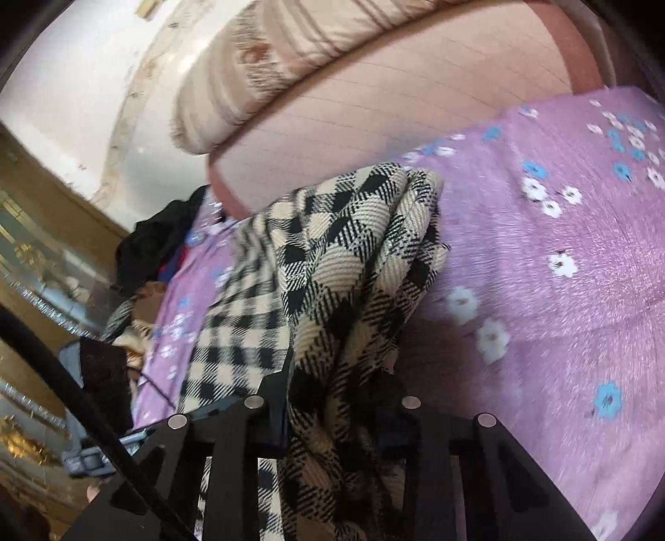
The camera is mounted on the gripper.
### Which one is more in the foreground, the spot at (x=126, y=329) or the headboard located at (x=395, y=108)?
The headboard located at (x=395, y=108) is nearer the lens.

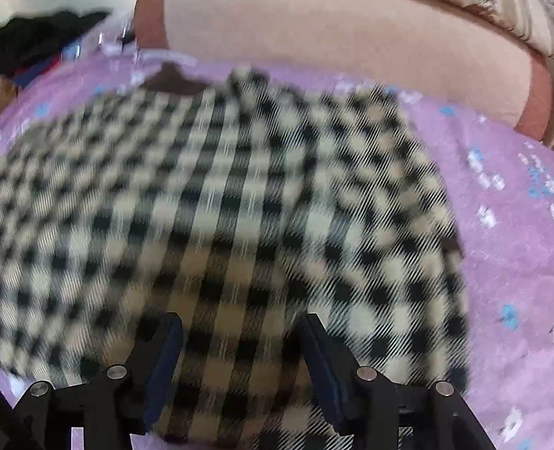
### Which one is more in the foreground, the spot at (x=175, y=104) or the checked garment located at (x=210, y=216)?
The checked garment located at (x=210, y=216) is nearer the lens.

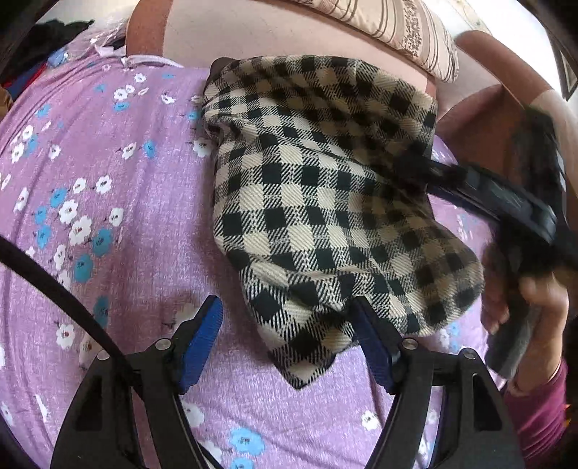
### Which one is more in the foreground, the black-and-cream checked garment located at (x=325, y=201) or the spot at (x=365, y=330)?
The spot at (x=365, y=330) is nearer the lens.

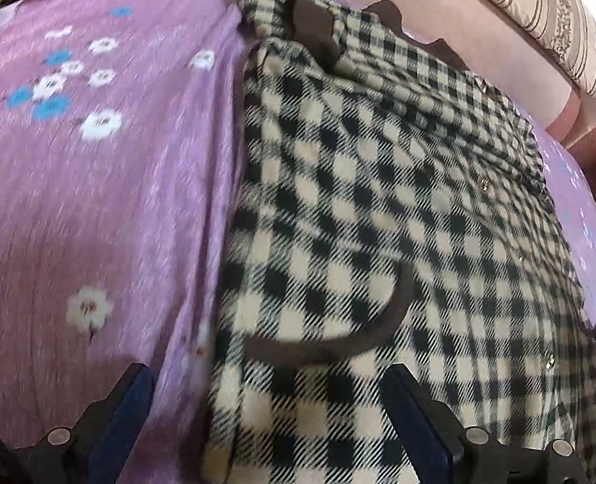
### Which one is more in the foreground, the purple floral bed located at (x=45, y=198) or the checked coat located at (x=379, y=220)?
The purple floral bed is nearer the lens.

